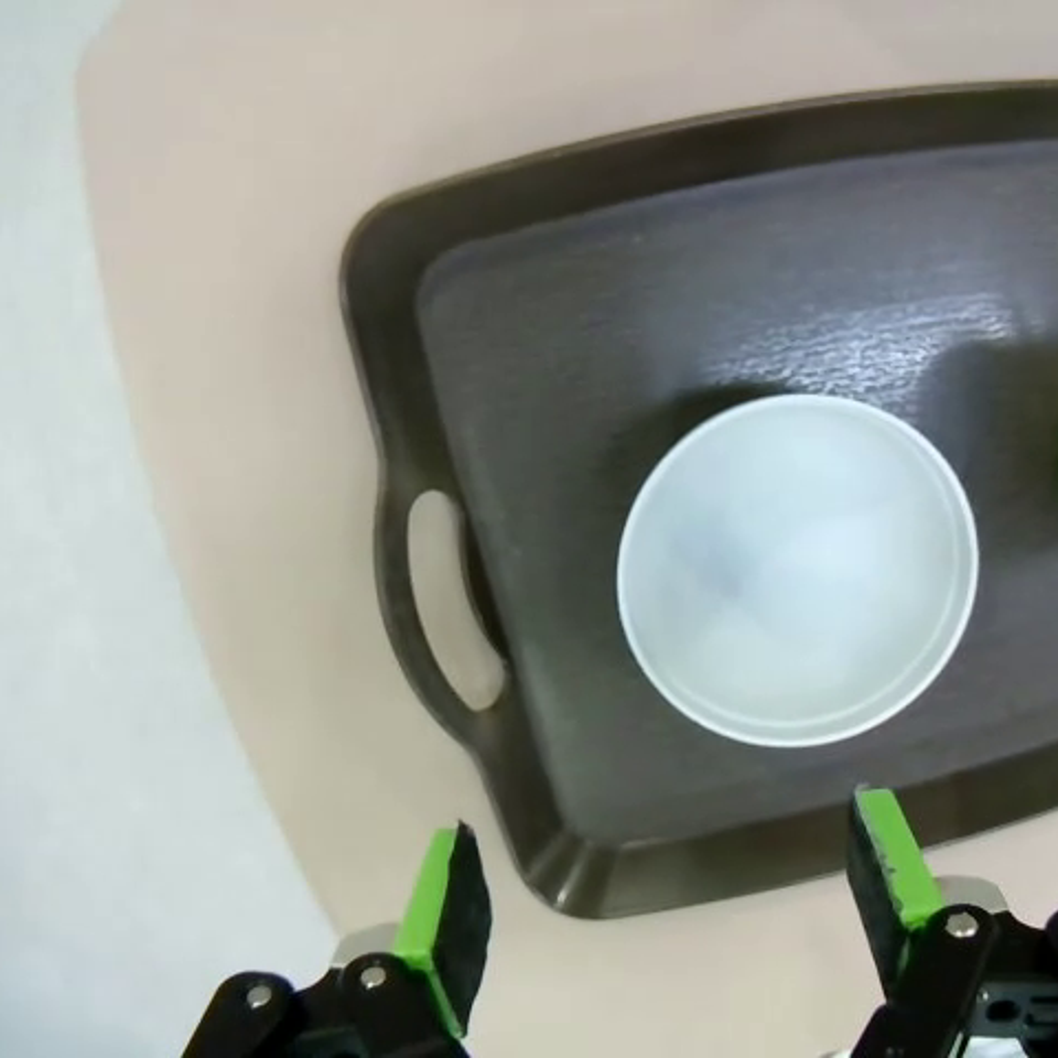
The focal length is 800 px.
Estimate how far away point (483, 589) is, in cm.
29.8
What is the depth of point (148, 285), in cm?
25.9
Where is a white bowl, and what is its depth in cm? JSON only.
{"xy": [796, 549], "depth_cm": 28.6}
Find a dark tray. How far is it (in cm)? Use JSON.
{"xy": [929, 254], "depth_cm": 27.5}
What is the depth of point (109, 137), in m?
0.241
